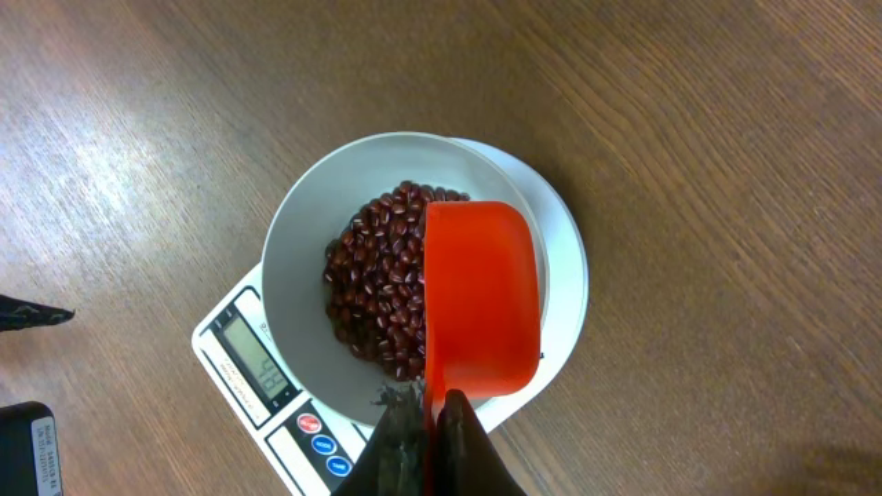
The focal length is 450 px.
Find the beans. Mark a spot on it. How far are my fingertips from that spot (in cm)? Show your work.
Where the fingertips would meet: at (436, 411), depth ~ 9.5 cm
Beans: at (375, 276), depth ~ 21.9 cm
Forward = object depth - fingertip depth = 21.9 - 9.5 = 12.4 cm
Right of the fingertips ~ -3.0 cm
Down from the fingertips ~ -2.1 cm
Straight-line distance = sqrt(forward**2 + right**2 + down**2) = sqrt(12.4**2 + (-3.0)**2 + (-2.1)**2) = 12.9 cm
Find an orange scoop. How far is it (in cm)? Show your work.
Pixel: (480, 298)
Opposite edges: (483, 201), (483, 397)
Apparent size = 397 - 201 = 196 px
Physical size ~ 5.1 cm
Distance from the camera = focal length * physical size / apparent size = 450 * 5.1 / 196 = 11.7 cm
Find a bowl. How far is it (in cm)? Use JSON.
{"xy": [298, 236], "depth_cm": 20.5}
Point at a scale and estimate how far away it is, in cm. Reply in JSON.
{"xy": [248, 361], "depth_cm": 26.4}
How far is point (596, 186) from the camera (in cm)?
25.0
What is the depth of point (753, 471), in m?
0.228
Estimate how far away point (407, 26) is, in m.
0.276
